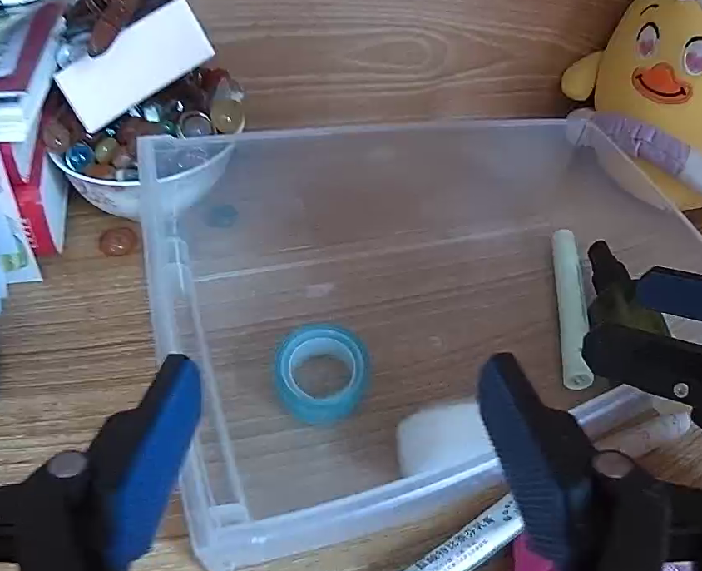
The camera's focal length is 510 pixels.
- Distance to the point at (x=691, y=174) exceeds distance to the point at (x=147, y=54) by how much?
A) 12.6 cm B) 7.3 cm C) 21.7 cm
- B
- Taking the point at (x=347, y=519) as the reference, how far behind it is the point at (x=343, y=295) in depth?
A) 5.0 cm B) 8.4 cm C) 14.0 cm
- C
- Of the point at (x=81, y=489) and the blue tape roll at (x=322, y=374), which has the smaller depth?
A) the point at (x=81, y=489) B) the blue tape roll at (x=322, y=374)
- A
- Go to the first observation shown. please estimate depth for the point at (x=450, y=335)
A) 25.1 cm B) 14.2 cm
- A
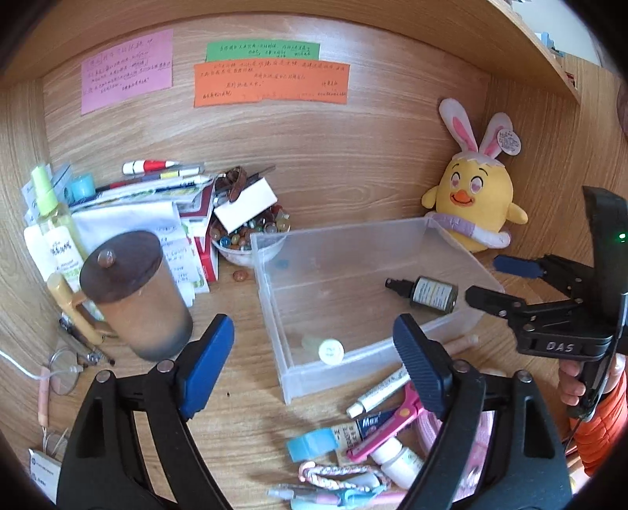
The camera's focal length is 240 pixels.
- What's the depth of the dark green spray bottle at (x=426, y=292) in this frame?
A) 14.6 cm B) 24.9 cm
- B
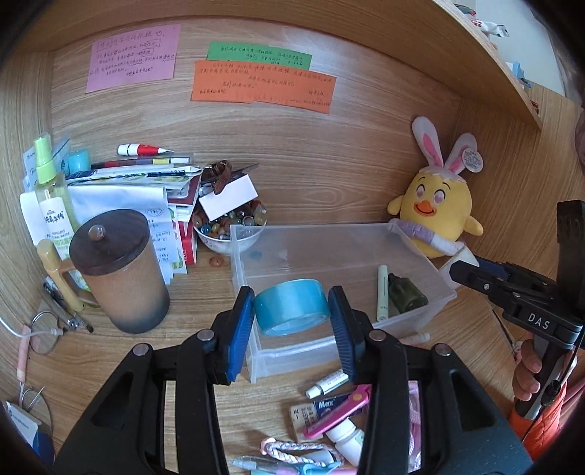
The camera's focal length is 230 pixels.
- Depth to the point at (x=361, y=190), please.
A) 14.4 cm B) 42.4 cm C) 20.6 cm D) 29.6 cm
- B
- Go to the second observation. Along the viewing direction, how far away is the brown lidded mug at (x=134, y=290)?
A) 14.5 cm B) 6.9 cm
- A
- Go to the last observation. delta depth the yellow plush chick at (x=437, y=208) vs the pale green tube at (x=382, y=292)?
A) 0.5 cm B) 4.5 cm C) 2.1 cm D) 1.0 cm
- B
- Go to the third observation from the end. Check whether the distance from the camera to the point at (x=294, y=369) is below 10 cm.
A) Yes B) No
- B
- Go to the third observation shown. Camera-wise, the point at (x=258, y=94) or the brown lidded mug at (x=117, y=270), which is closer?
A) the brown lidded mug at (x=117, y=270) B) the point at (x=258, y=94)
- A
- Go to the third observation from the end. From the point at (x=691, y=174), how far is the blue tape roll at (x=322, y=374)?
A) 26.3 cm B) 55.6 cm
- A
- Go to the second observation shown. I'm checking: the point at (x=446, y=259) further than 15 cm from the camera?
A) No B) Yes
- B
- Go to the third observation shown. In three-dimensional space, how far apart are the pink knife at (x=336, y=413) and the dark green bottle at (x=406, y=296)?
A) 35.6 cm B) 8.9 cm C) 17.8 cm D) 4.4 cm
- C
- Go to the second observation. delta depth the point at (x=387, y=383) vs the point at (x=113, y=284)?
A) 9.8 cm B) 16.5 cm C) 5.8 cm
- C
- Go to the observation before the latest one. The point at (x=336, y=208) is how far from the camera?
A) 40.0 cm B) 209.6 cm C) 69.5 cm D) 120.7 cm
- A
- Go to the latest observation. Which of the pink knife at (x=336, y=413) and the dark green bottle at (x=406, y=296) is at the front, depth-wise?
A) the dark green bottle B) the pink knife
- B
